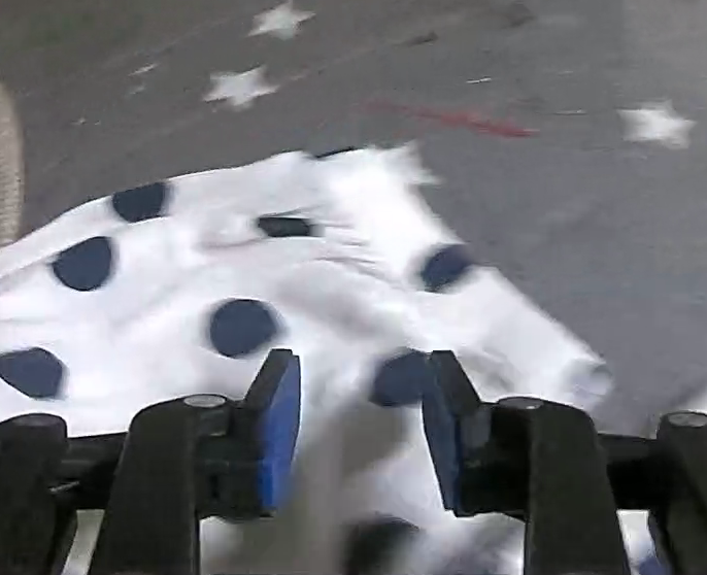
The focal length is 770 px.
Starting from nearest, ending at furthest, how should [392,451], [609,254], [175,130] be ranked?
1. [392,451]
2. [609,254]
3. [175,130]

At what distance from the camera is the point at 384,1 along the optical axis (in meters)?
0.311

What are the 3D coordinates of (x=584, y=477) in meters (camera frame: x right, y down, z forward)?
(0.024, 0.021, 0.077)

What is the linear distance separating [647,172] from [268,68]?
0.148 metres

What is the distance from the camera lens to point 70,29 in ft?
1.039

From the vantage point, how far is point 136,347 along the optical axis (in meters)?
0.192

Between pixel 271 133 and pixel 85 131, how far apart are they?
7.4 cm

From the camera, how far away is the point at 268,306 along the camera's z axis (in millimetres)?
208

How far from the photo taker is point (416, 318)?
0.625ft

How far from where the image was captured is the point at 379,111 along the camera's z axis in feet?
0.880

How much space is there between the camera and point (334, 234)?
0.720 feet

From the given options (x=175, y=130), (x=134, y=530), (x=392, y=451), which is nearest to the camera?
(x=134, y=530)

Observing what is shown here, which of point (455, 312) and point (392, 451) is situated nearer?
point (392, 451)

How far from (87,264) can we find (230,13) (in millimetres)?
148

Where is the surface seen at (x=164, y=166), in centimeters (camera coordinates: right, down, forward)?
(-6.6, -4.1, 25.8)

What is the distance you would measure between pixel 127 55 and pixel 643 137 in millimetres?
209

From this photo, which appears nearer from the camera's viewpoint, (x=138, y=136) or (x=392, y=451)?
(x=392, y=451)

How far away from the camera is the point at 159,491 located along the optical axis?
7.5 centimetres

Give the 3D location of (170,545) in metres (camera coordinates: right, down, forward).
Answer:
(-0.017, 0.024, 0.066)

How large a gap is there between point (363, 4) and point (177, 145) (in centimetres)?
10.8

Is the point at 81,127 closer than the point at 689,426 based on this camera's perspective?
No

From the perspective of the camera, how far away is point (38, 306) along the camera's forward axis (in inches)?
8.03

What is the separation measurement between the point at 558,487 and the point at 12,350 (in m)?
0.137
